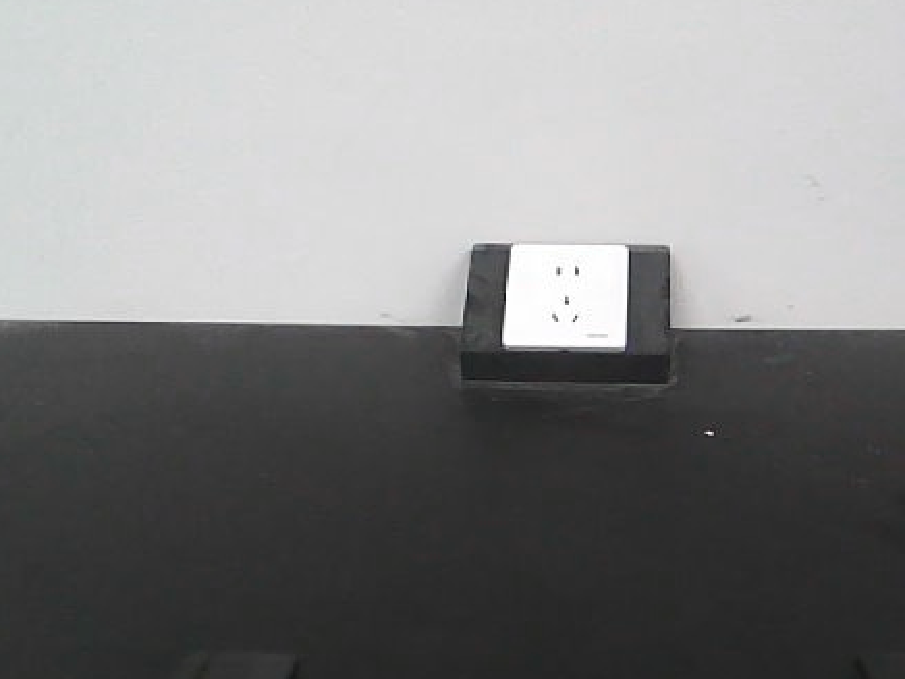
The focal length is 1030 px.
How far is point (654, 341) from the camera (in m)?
0.71
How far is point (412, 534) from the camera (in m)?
0.58
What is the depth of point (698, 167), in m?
0.73
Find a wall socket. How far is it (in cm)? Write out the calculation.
Pixel: (567, 291)
Endpoints: (507, 296), (628, 299)
Span in pixels = √((628 - 507)² + (299 - 296)²) = 121 px
Actual span ≈ 8.5 cm
Distance = focal length · actual span / span in pixels = 1030 · 8.5 / 121 = 72.4 cm
